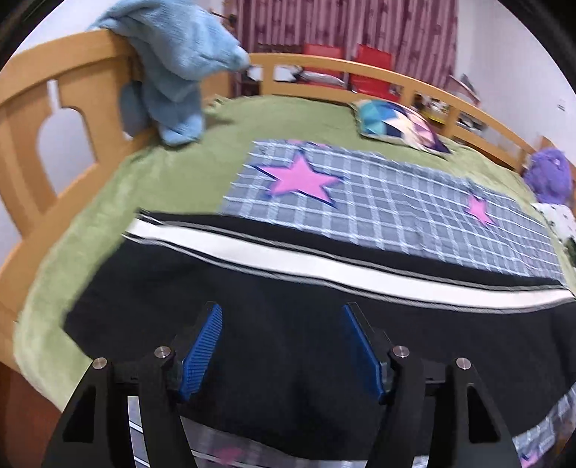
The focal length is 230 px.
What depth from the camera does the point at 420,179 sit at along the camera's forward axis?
471 mm

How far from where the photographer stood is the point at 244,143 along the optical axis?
57.3cm

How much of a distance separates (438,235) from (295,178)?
0.961 ft

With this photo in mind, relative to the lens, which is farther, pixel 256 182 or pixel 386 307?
pixel 256 182

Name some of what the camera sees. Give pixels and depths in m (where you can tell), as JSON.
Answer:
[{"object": "wooden bed rail", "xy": [397, 78], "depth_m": 0.776}, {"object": "light blue towel", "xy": [173, 63]}, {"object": "grey checked blanket", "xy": [397, 209], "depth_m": 0.399}, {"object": "patterned cushion", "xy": [397, 125], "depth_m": 0.665}, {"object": "green bedspread", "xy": [143, 175], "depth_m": 0.427}]

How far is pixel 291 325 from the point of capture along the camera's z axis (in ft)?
0.711

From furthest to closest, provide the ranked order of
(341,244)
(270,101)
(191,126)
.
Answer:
1. (270,101)
2. (191,126)
3. (341,244)

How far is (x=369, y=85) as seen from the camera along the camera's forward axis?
171.3 cm

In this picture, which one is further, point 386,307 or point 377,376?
point 386,307

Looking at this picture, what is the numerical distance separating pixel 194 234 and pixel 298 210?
170mm

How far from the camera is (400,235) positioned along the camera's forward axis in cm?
34.6

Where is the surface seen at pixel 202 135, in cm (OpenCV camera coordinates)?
(-25.4, -29.9, 61.1)

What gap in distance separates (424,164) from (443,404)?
73.3cm

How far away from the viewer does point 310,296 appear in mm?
238

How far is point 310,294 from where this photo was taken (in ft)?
0.786

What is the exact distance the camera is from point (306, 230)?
337 mm

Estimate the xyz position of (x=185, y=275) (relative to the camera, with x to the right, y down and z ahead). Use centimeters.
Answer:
(-11.4, 4.6, 23.6)

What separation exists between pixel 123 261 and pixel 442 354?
0.402 m
